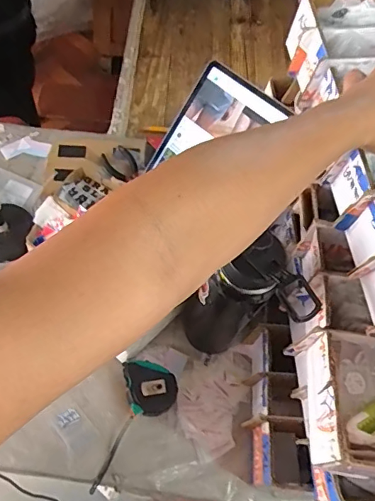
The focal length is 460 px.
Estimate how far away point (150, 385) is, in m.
0.629
